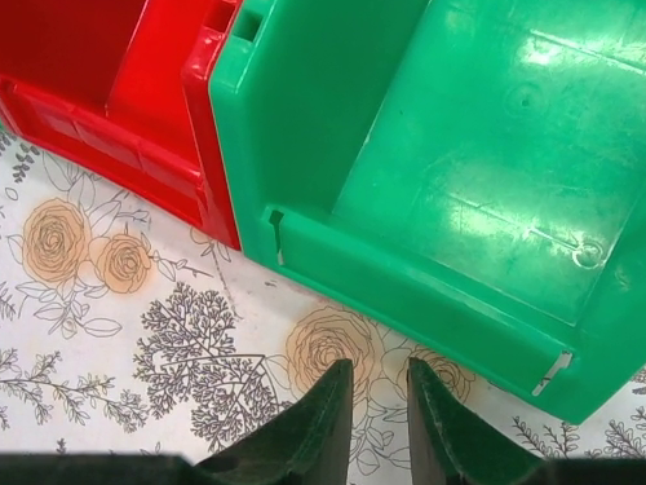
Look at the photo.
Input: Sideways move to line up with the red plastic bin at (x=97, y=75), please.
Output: left 12.0 cm
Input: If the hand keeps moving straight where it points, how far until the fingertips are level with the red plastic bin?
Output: 12.9 cm
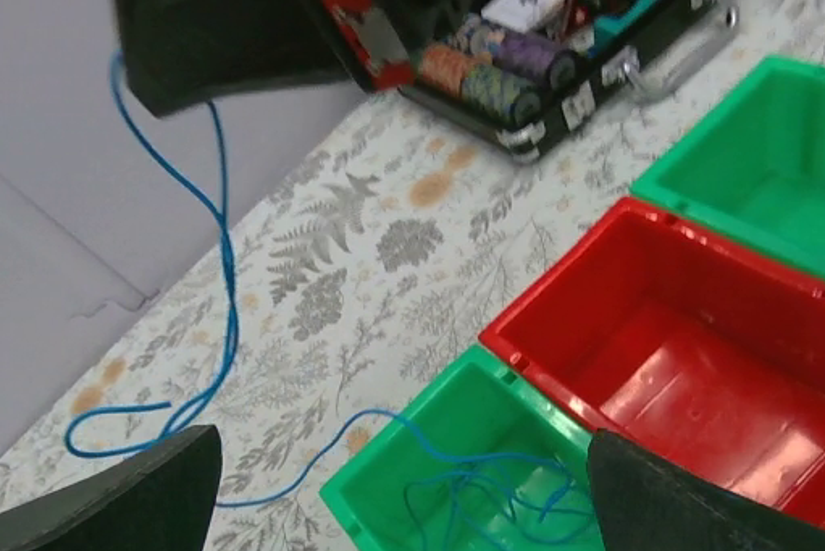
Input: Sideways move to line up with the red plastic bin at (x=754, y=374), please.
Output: right 19.3 cm
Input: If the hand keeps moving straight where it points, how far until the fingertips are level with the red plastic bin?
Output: 14.2 cm
